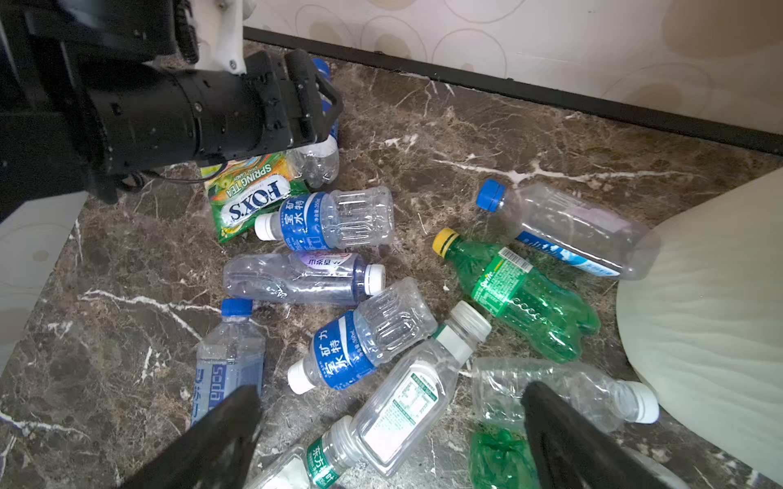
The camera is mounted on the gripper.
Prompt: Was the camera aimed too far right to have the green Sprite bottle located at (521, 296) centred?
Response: no

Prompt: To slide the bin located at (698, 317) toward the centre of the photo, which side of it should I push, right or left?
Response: right

